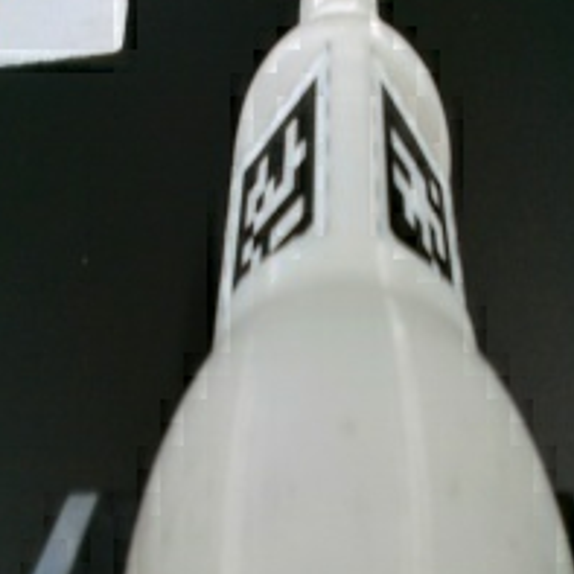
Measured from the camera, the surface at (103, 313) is 5 in away.
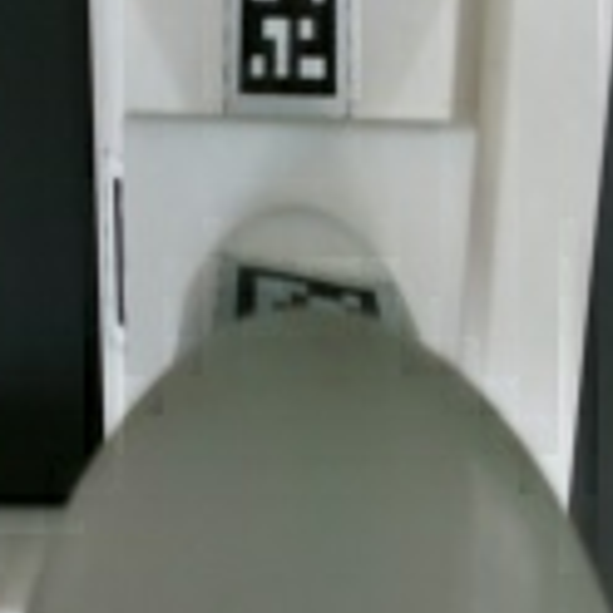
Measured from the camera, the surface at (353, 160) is 5 in away.
